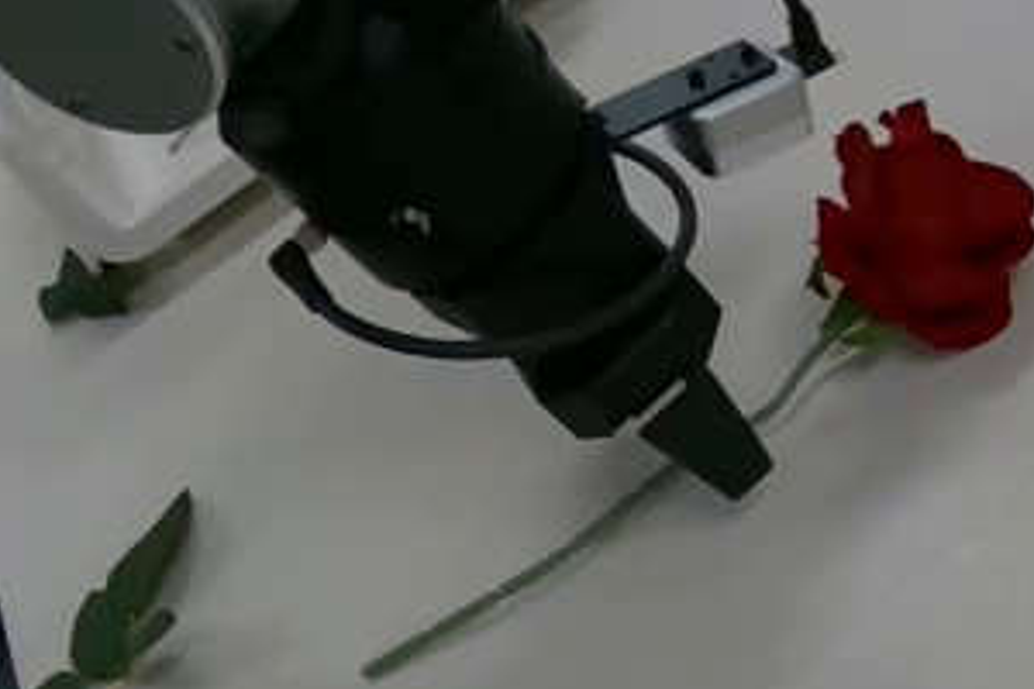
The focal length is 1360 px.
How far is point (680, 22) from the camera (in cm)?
70.5
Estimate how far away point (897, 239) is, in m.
0.486
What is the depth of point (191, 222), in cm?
74.8
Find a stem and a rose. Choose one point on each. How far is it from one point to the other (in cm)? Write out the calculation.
Stem: pixel (780, 397), depth ~ 52.7 cm
Rose: pixel (935, 242), depth ~ 48.1 cm
Gap across the image ~ 7.3 cm
Depth gap = 52.7 - 48.1 = 4.6 cm
Straight-line distance = sqrt(gap across the image**2 + depth gap**2) = sqrt(7.3**2 + 4.6**2) = 8.6 cm
